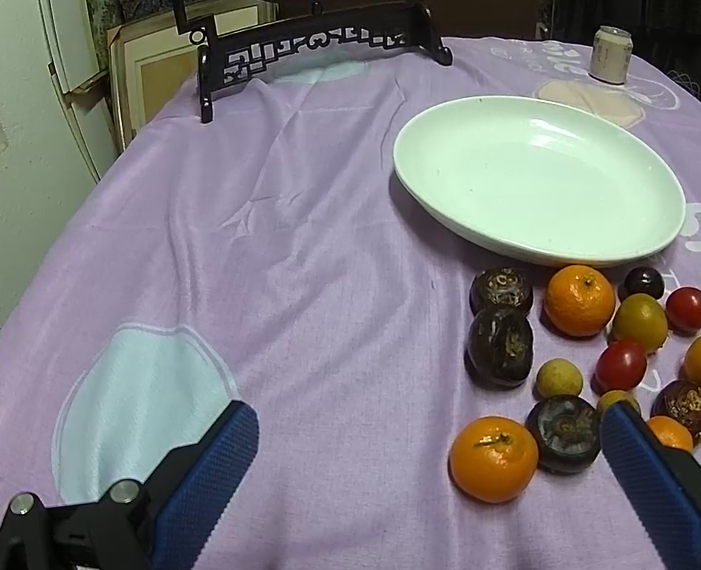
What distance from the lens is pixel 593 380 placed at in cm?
21.0

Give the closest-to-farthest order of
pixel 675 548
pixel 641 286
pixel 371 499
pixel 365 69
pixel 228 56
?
pixel 675 548 < pixel 371 499 < pixel 641 286 < pixel 228 56 < pixel 365 69

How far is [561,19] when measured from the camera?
985 millimetres

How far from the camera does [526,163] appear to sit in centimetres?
35.7

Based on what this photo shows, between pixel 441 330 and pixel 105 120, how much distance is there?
5.225 feet

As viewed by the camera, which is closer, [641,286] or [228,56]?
[641,286]

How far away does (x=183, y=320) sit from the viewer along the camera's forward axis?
27.1 cm

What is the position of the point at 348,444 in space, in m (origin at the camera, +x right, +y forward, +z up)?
(-0.003, 0.206, -0.081)

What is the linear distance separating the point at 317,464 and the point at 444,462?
0.063 metres

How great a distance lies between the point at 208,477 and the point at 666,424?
0.659 ft

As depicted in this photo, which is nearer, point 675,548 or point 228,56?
point 675,548

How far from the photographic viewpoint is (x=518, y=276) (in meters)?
0.246

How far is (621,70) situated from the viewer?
504mm

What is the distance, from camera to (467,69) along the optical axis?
567 millimetres

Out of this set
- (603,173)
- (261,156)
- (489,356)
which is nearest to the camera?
(489,356)

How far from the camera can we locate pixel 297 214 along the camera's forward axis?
0.338m

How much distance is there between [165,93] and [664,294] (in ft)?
4.869

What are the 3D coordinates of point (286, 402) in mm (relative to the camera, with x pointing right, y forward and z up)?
(-36, 224, -64)

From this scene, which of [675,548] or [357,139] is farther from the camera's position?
[357,139]

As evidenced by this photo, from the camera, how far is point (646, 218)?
11.24 inches

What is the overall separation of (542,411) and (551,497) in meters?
0.045

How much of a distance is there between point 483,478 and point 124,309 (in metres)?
0.269

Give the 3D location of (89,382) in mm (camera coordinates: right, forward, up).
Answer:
(-181, 243, -65)
